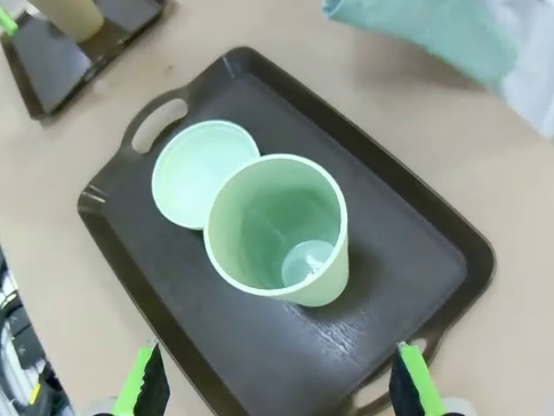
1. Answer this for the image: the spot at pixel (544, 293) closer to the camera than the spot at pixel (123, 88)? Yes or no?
yes
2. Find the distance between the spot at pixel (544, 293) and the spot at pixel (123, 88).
22.4 inches
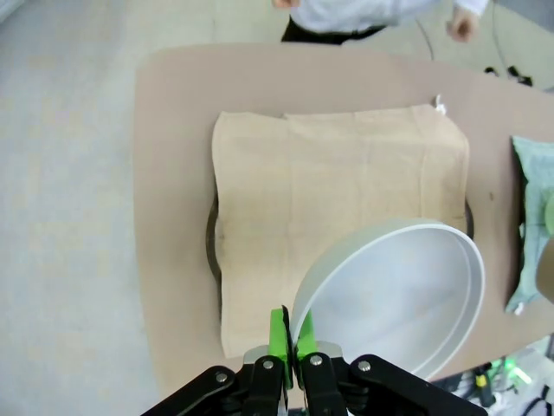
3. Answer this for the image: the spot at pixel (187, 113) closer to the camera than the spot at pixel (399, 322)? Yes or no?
no
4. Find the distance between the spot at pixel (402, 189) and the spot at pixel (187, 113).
14.2 inches
